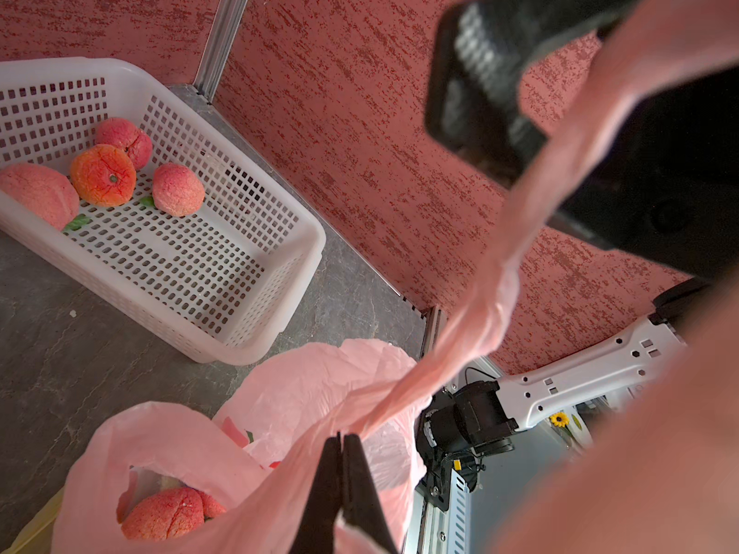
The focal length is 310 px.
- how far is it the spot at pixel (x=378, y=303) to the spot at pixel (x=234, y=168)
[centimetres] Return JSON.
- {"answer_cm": 35.7}
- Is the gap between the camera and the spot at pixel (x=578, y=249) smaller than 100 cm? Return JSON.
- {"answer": true}
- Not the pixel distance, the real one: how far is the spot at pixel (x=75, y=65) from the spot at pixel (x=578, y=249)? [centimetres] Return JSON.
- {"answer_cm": 82.4}
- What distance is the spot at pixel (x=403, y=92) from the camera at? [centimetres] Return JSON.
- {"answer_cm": 59.7}
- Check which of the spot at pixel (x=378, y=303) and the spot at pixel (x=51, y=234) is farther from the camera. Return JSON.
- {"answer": "spot at pixel (x=378, y=303)"}
